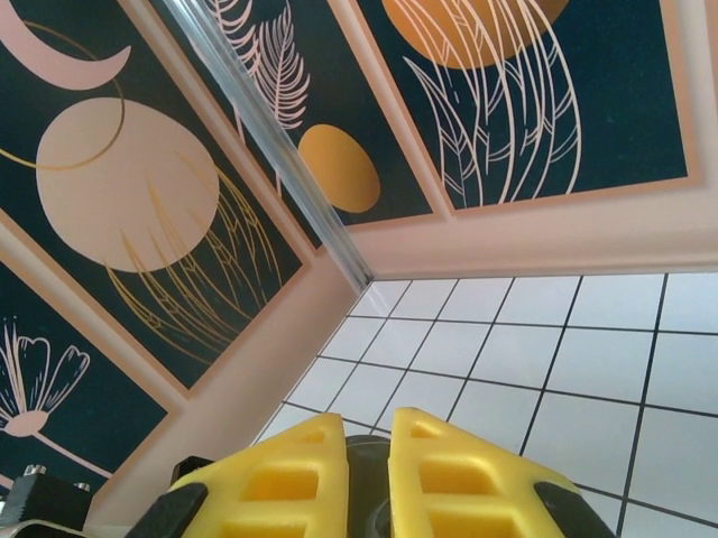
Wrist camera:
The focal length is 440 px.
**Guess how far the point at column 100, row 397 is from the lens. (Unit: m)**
Around 0.608 meters.

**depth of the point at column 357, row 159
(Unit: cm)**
Around 75.3 centimeters.

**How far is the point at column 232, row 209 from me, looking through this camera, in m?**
Around 0.761 meters.

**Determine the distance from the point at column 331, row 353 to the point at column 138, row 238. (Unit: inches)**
Around 14.2 inches.

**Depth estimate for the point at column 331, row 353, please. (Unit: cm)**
Around 77.7 centimeters.

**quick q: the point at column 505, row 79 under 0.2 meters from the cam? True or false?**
False.

